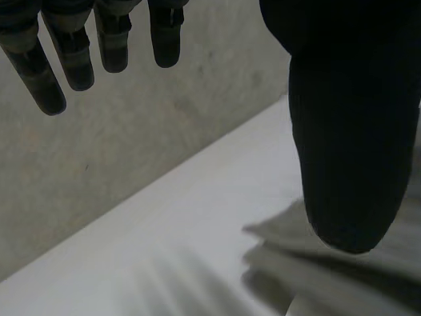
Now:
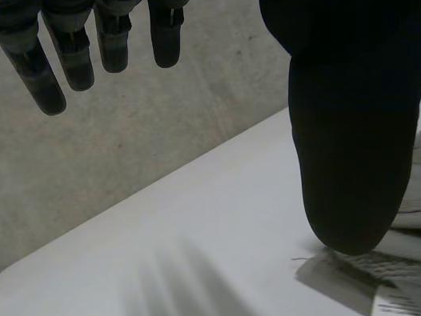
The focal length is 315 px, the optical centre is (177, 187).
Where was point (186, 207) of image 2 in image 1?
[157, 226]
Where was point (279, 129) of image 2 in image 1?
[244, 142]
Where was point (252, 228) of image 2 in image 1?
[221, 246]
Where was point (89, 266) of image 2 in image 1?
[60, 294]
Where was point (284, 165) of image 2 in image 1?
[249, 179]
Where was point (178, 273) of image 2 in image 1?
[151, 297]
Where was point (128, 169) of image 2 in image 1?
[97, 189]
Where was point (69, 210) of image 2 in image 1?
[37, 235]
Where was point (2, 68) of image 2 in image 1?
out of view
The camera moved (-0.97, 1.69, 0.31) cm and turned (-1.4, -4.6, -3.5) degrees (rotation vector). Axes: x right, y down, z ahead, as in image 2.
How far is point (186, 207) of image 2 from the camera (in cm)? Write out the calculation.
In image 1: (157, 226)
Lens distortion: small
With the camera's turn undone = (157, 226) rotated by (1.4, 4.6, 3.5) degrees = (180, 218)
Disparity in y = 218 − 207 = 11 px
Pixels from centre = 218 − 187 = 31 px
Depth = (focal length × move down − pixels from centre × move ahead) / disparity = (315 × 1.69 − 31 × 0.31) / 11 = (532.35 − 9.61) / 11 = 522.74 / 11 = 47.5 cm
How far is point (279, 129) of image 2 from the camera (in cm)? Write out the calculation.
In image 1: (244, 142)
Lens distortion: small
With the camera's turn undone = (244, 142) rotated by (1.4, 4.6, 3.5) degrees = (274, 138)
Disparity in y = 138 − 129 = 9 px, too small to triangulate
Depth by eye ≈ 60.1 cm
